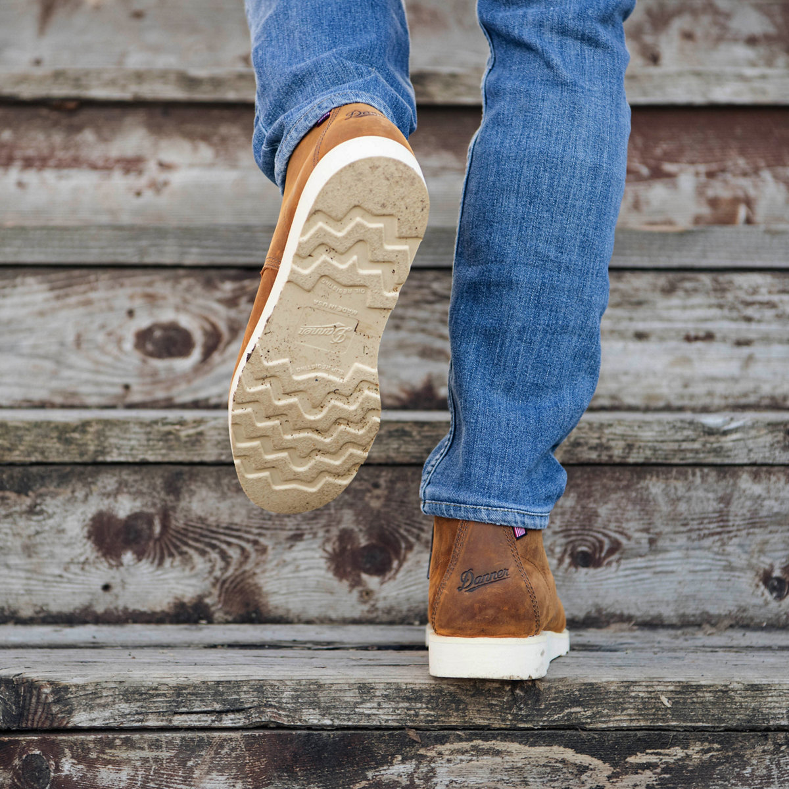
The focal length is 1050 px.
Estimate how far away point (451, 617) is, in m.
0.762
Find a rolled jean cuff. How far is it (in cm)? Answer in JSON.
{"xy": [308, 123], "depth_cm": 74.2}
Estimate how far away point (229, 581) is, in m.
0.986
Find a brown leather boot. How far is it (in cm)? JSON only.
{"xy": [326, 311], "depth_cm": 72.7}
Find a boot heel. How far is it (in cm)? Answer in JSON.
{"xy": [494, 655], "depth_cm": 75.5}
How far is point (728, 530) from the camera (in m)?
0.997
